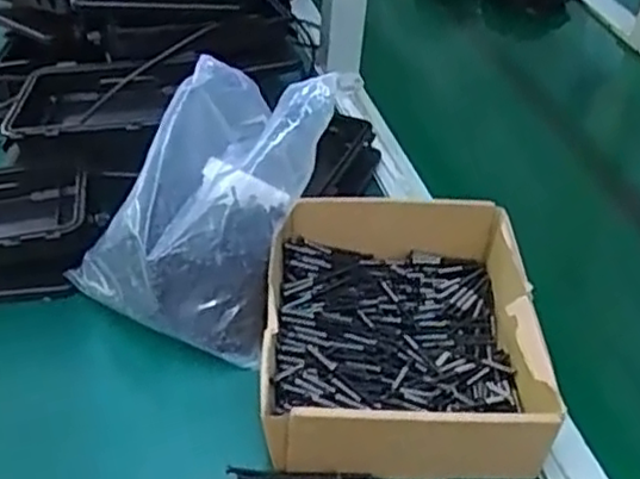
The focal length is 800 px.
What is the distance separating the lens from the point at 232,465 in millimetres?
514

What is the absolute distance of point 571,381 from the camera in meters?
1.250

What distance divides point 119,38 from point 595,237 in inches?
29.38

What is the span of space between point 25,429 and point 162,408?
0.092 meters

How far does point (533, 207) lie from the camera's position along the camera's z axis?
46.80 inches

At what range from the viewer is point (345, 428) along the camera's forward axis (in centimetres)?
48.7

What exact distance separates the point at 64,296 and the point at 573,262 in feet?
2.661

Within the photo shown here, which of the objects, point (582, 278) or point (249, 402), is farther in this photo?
point (582, 278)

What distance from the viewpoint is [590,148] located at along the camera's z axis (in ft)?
3.724

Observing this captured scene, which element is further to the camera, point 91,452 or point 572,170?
point 572,170

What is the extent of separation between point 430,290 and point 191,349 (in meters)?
0.191

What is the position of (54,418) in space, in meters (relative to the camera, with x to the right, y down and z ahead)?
(-0.182, 0.122, 0.544)

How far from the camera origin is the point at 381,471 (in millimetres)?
515

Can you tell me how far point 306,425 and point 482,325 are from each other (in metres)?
0.189

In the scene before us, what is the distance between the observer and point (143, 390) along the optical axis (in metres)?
0.568

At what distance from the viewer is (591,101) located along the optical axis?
3.689 ft

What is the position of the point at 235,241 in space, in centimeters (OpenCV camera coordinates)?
(-6.1, 0.1, 57.6)

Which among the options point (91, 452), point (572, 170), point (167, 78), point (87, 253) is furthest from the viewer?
point (572, 170)

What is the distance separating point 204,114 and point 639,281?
0.781m

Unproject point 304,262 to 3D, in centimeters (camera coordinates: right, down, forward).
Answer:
(-1.2, 1.8, 63.2)

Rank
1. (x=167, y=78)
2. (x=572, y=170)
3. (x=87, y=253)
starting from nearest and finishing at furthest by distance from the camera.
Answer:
(x=87, y=253) < (x=167, y=78) < (x=572, y=170)

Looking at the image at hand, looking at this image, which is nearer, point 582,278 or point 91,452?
point 91,452

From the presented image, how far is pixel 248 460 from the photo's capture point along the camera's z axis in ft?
1.688
